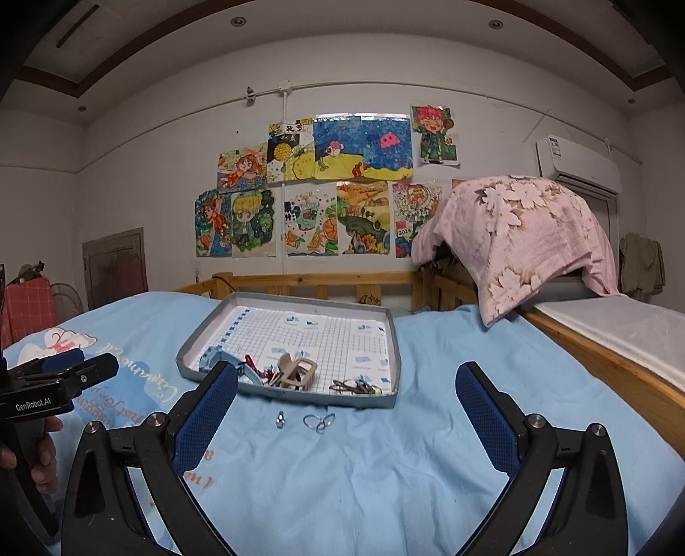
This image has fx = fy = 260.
Estimate the camera's range to point (358, 497). Answer: Looking through the camera, point (358, 497) is about 175 mm away.
Estimate the camera's range to point (258, 273). Answer: Looking through the camera, point (258, 273) is about 1333 mm away.
Estimate the camera's range to point (133, 398). Answer: Looking through the camera, point (133, 398) is about 262 mm away.
